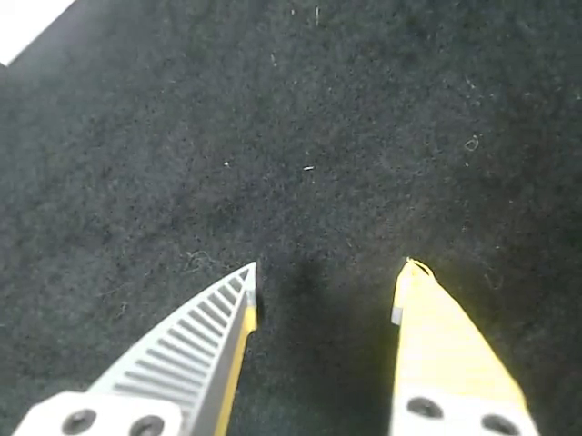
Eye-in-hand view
How far would I have to move to get from the point at <536, 257> to the point at <115, 99> in a straight line? Measure in m.
Answer: Roughly 0.151 metres.
What distance separates the point at <357, 35> from the camera? Measure in m.
Answer: I'd estimate 0.138 metres.
does the point at <266, 397> exceed 0.08 metres in distance from the camera
(yes/no)
Answer: Yes
Distance between the point at <219, 53> and the point at <266, 397> please
Measure in m.
Answer: ~0.118 metres
Estimate, in the real 3D scene, the distance from the point at <357, 35> to the point at <277, 367>. Measure in m.
Answer: Looks like 0.115 metres.
what is distance of the point at <277, 367> to the camera
Measure in m.
Answer: Somewhere near 0.142 metres.
How far does the camera sit from the point at <377, 182>? Measure in m.
Answer: Roughly 0.139 metres from the viewpoint.
